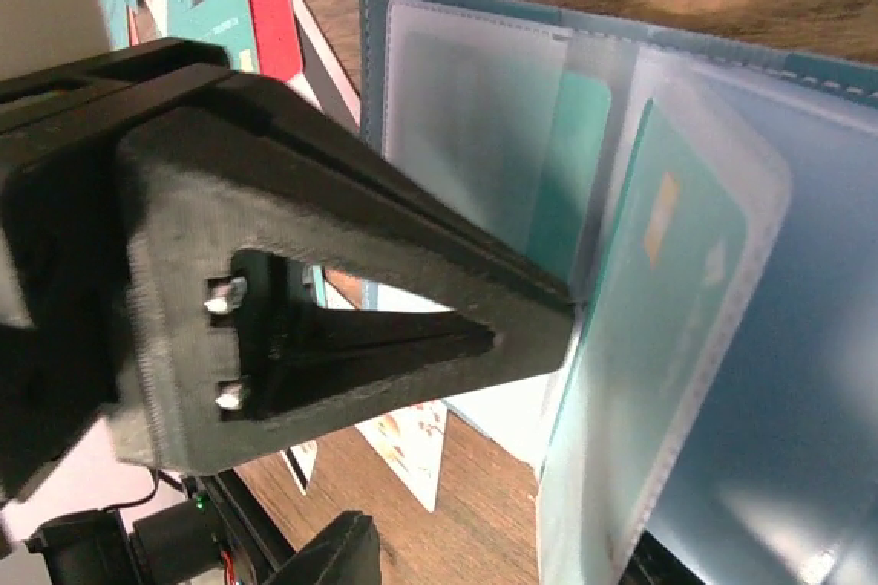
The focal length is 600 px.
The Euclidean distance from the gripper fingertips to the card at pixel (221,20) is 24.1 cm.
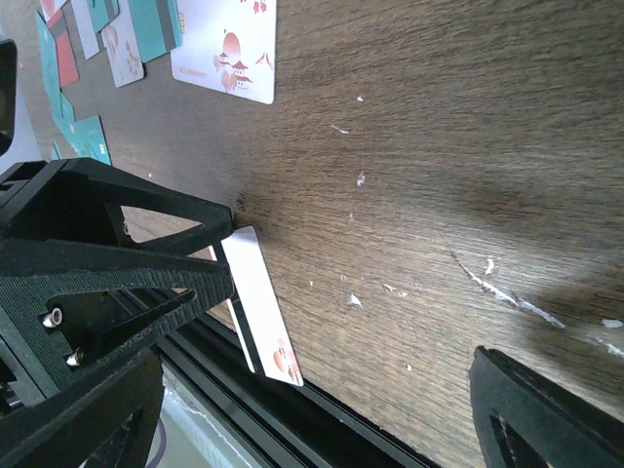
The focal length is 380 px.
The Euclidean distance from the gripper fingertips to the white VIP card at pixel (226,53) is 13.6 cm.
